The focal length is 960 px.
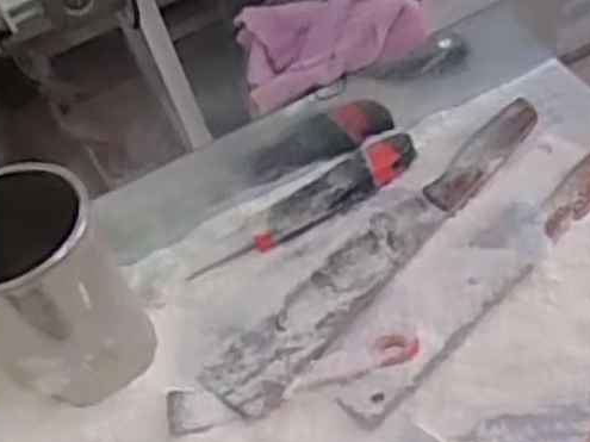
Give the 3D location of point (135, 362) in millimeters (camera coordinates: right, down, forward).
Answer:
(-106, 94, 654)

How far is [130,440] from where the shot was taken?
62.4cm

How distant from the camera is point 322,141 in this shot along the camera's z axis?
0.754m

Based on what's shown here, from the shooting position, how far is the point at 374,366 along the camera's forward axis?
2.040 ft

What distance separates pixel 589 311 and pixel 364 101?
0.822ft

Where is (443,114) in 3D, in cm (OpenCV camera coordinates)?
(12.1, -8.6, 76.9)

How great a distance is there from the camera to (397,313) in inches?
25.78

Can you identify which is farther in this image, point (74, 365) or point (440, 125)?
point (440, 125)

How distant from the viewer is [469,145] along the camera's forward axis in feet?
2.398

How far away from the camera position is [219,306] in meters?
0.694

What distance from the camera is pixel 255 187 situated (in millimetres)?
740

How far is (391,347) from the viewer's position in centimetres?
63.0

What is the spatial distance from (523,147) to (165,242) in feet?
0.934

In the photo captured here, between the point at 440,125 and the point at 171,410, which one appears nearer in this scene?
the point at 171,410

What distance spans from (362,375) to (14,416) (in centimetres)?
22.5

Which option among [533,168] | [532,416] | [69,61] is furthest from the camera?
[69,61]

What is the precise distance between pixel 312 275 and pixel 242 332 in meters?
0.064

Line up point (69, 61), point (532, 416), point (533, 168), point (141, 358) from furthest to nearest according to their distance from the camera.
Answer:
point (69, 61)
point (533, 168)
point (141, 358)
point (532, 416)

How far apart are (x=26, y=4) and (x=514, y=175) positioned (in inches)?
35.48

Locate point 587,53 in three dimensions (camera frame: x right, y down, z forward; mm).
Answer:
(652, -375, 2082)

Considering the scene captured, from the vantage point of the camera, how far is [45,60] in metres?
1.922

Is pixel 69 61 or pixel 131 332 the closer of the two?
pixel 131 332

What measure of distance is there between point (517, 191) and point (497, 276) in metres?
0.085
